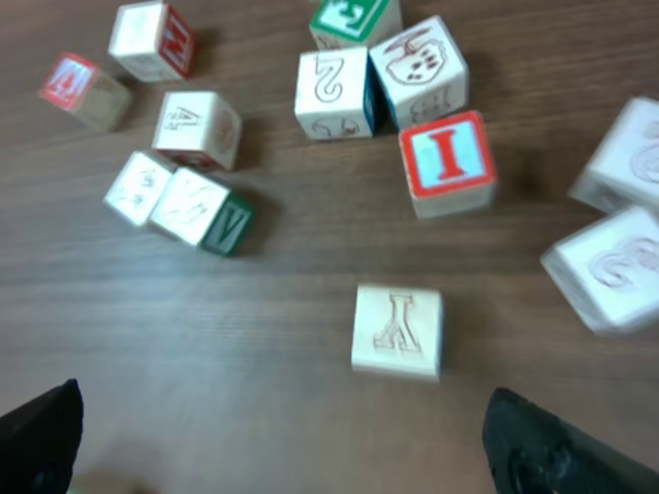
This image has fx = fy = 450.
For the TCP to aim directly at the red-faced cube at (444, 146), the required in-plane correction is 6.0cm right and 3.6cm up.
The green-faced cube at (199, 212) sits 12.3cm from the gripper's fingertips.
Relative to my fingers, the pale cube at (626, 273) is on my right.
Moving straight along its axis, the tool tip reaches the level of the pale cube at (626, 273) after 5.3cm.
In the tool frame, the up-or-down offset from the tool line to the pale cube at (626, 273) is 0.5cm up.
